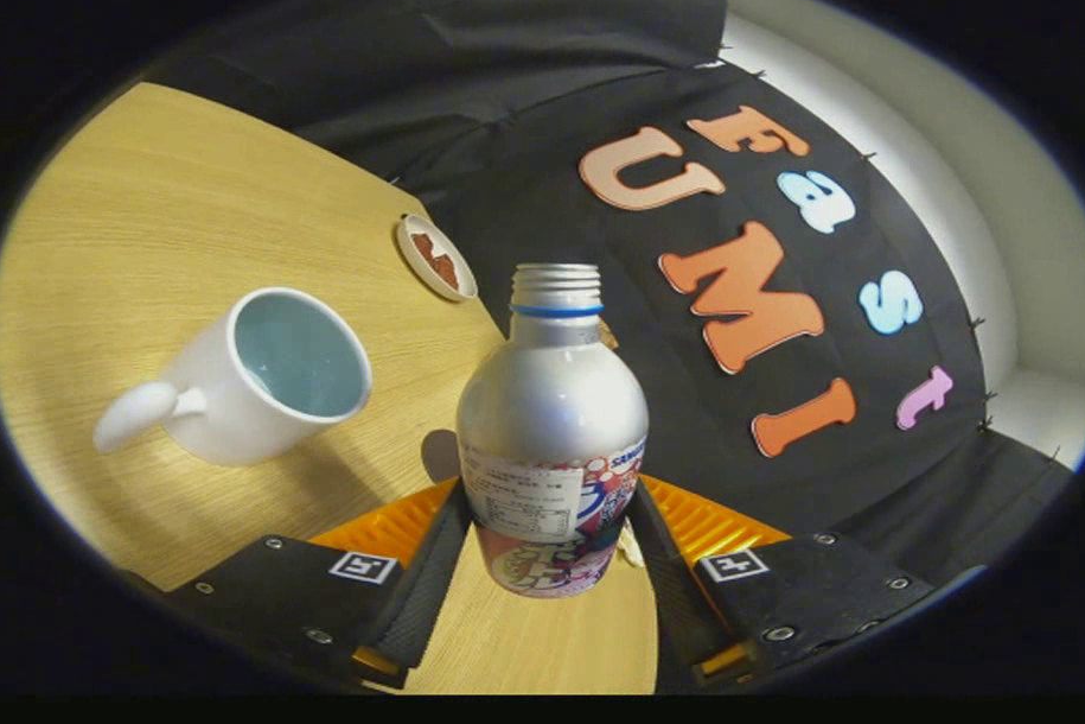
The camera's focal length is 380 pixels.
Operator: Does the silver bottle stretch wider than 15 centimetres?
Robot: no
